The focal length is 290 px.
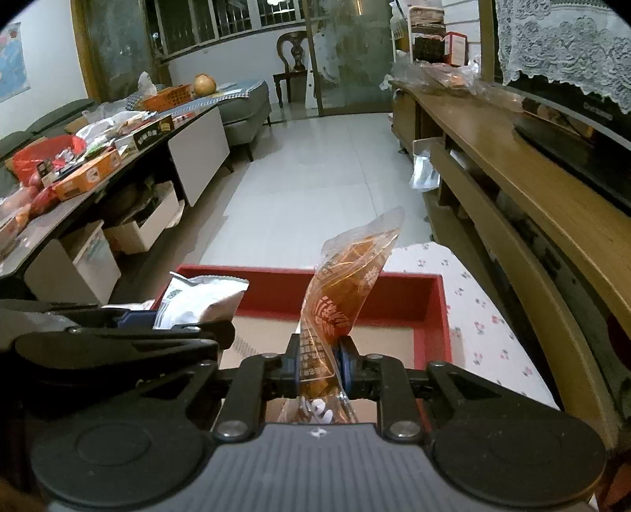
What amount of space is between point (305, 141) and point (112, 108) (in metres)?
1.334

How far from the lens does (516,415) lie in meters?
0.052

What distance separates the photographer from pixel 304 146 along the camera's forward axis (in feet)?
5.405

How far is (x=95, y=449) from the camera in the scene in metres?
0.038

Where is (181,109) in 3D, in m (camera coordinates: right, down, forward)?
(-0.717, -0.855, 1.237)

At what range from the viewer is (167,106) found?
1320mm

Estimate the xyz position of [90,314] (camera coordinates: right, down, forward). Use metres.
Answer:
(-0.136, 0.024, 0.135)

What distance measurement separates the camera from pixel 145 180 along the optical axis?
0.828m

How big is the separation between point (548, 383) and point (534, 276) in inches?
5.10

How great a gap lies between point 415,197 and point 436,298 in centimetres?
90.2

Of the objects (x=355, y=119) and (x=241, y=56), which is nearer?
(x=355, y=119)

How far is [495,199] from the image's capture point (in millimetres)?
409

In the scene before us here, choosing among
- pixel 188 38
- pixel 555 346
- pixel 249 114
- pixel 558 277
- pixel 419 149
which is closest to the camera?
pixel 555 346

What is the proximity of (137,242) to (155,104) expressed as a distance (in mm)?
1113

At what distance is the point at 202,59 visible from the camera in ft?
8.902

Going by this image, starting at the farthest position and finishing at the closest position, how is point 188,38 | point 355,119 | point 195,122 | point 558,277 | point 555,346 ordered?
point 188,38 → point 355,119 → point 195,122 → point 558,277 → point 555,346

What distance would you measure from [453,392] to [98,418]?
3.54 inches

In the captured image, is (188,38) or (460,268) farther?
(188,38)

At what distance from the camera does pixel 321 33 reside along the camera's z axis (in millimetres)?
1888

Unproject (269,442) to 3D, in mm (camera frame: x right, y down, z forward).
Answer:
(-10, 34, 52)

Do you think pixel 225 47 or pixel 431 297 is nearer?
pixel 431 297

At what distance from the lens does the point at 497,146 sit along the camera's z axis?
390 millimetres

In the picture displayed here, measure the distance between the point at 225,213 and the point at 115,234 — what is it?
50.7cm
